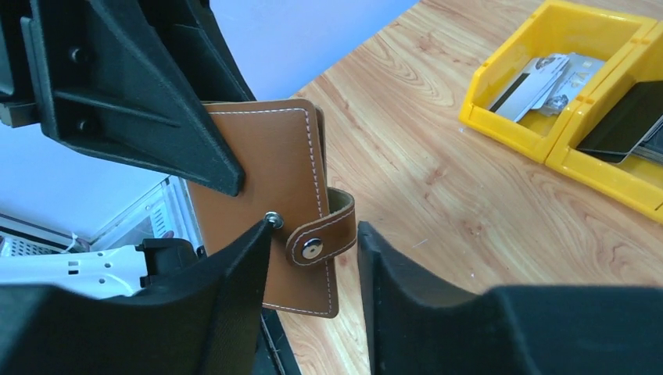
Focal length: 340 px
Operator: which direction does the leather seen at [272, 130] need to be dragged to reach the black card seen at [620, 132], right or left?
Robot: Right.
Operator: does moving the leather to the black card mean bringing it closer to the camera or farther from the camera?
Robot: Farther.
